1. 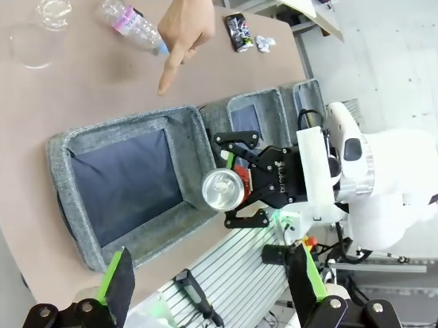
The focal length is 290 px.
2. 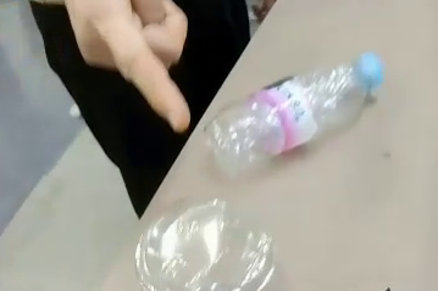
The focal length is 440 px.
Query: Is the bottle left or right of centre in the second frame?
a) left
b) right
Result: b
